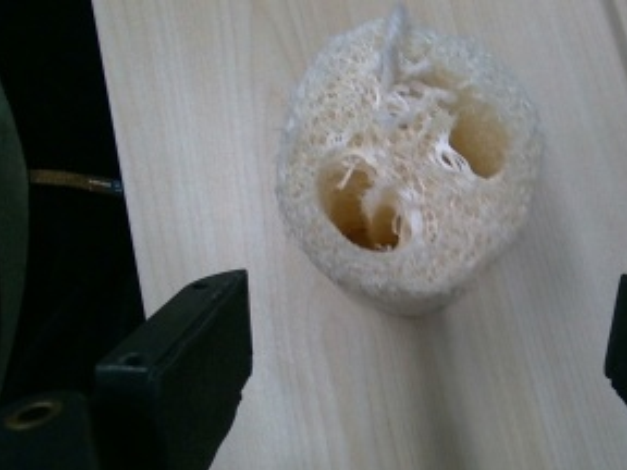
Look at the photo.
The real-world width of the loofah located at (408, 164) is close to 0.059 meters.
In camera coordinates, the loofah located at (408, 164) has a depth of 0.106 meters.
